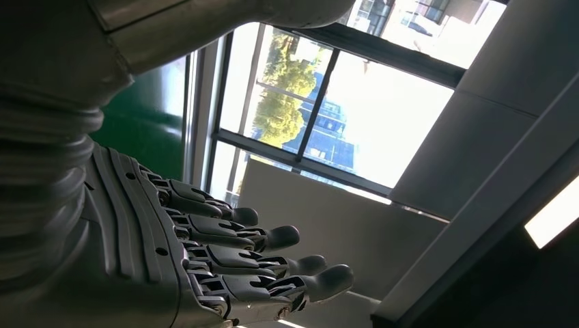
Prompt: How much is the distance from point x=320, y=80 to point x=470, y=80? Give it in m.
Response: About 1.2m.

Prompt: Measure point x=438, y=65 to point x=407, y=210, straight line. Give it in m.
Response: My estimate is 1.4m.

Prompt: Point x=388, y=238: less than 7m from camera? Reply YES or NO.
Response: YES

